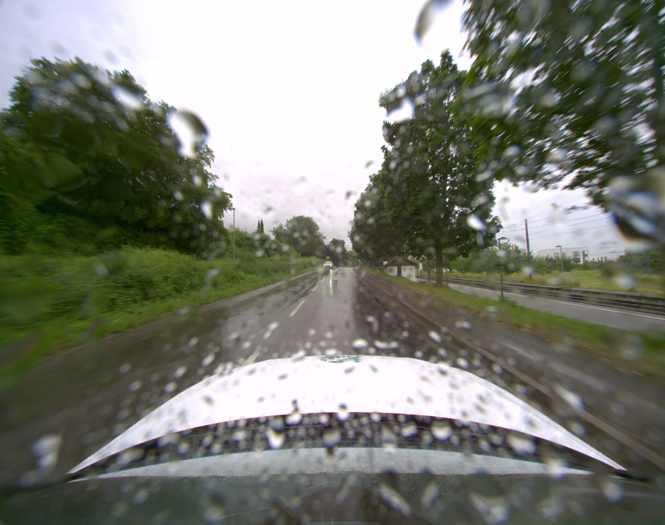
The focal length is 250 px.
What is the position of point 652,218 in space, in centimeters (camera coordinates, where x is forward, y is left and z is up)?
(425, -538, 72)

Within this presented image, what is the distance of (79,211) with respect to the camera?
17132mm

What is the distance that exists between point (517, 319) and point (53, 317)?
9561 millimetres

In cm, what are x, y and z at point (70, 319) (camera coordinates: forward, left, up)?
(539, 577, -124)

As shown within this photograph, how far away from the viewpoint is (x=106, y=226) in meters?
15.8

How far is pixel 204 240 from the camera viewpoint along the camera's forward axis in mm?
21927

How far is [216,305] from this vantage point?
907 centimetres

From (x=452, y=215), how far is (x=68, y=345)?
47.2 ft

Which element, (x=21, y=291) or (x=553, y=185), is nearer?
(x=21, y=291)

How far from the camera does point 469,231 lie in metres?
11.9

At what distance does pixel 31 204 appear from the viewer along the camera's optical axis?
9633 millimetres

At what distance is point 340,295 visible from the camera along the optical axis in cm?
1143

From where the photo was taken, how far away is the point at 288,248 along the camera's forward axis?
202ft

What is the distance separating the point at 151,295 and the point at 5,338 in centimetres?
393

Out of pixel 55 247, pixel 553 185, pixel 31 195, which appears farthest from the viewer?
pixel 55 247

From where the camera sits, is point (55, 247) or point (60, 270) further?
point (55, 247)

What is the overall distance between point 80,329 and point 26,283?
4.77 ft

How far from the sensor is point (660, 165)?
353 cm

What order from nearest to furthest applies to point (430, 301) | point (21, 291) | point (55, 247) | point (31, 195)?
1. point (21, 291)
2. point (430, 301)
3. point (31, 195)
4. point (55, 247)

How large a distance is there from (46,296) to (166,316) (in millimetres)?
2394

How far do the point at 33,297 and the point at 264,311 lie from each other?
4.82 metres

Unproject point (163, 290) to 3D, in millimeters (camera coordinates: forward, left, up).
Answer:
(8285, 5783, -964)

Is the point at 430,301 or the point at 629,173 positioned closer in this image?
the point at 629,173
